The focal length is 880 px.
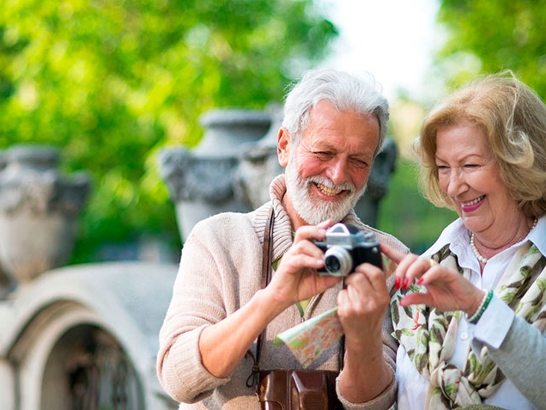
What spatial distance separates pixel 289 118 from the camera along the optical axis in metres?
2.60

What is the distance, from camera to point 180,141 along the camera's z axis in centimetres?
1005

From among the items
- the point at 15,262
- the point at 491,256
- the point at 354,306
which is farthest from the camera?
the point at 15,262

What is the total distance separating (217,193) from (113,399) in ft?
5.15

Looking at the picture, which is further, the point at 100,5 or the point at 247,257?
the point at 100,5

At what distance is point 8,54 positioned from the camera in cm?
1652

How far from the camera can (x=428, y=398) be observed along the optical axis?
2.51 meters

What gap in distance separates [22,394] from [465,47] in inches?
342

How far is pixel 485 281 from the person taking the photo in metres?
2.55

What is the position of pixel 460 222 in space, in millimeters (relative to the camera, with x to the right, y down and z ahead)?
(574, 53, 2701)

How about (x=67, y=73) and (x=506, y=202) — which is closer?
(x=506, y=202)

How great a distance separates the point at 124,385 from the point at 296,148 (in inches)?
143

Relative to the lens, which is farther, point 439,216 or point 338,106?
point 439,216

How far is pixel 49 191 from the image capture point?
286 inches

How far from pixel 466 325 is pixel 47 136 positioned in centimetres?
995

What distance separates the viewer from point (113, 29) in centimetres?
1099

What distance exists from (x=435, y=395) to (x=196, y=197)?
320cm

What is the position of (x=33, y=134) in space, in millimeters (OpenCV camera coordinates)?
(-3201, -939, 11694)

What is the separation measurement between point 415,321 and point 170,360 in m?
0.74

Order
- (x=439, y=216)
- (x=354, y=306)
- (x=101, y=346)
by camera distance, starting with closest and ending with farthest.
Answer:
(x=354, y=306), (x=101, y=346), (x=439, y=216)

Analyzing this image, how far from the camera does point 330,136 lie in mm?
2503

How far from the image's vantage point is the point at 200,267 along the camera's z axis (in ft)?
8.68

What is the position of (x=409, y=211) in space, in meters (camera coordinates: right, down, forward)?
(5.79, 0.29, 37.35)
